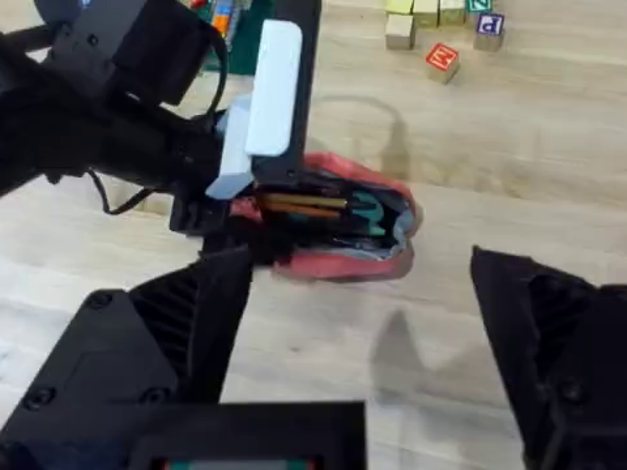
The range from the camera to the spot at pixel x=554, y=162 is 51.3 centimeters.
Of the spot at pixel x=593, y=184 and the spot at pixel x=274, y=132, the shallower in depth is the spot at pixel x=274, y=132.
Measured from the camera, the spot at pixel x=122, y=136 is 30.8 centimeters away.
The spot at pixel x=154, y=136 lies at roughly 32.9 centimeters from the camera.
